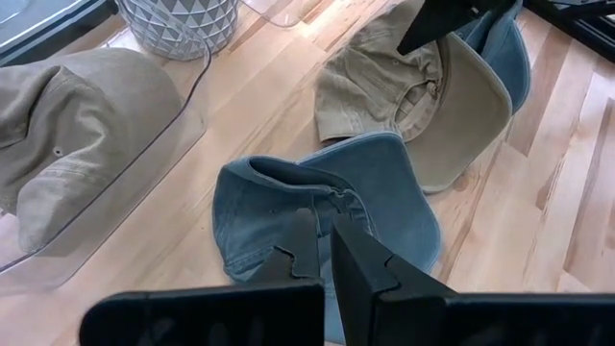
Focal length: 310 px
Input: If you measured from the camera, would pixel [43, 239] or pixel [578, 174] be closer?
Output: Pixel [43, 239] is nearer the lens.
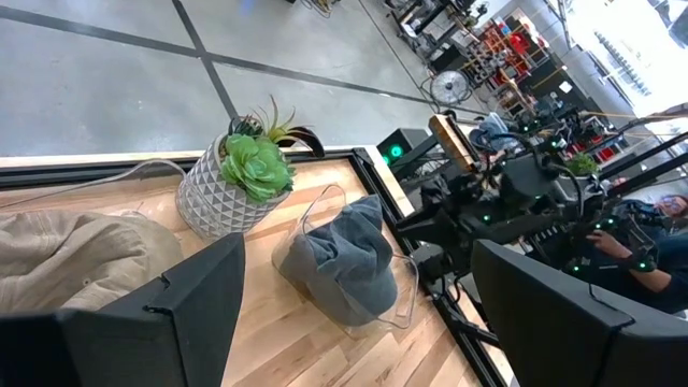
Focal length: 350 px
Input: If you measured from the camera, would pixel [330, 330] or pixel [194, 362] be closer?
Output: Pixel [194, 362] is nearer the lens.
